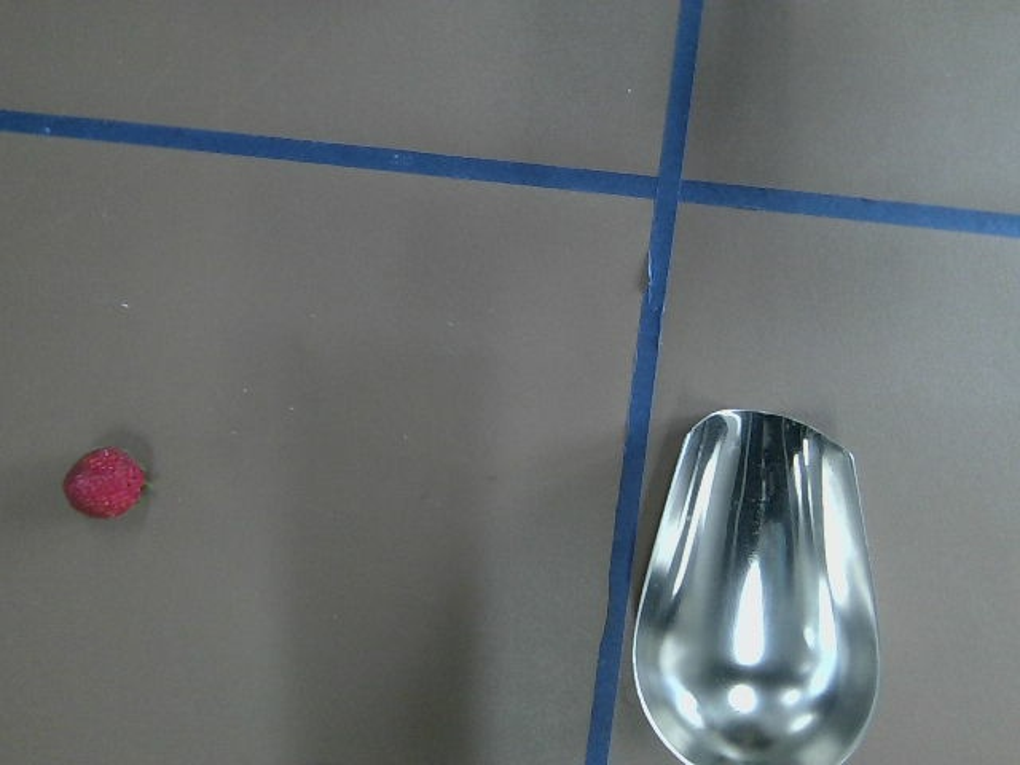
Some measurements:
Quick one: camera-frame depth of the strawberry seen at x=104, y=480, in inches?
12.5 inches.

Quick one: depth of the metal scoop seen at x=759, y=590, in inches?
12.3 inches.

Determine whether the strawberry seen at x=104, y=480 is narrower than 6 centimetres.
Yes.

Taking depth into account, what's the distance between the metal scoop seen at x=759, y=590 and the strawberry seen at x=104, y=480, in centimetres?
28.4 centimetres.

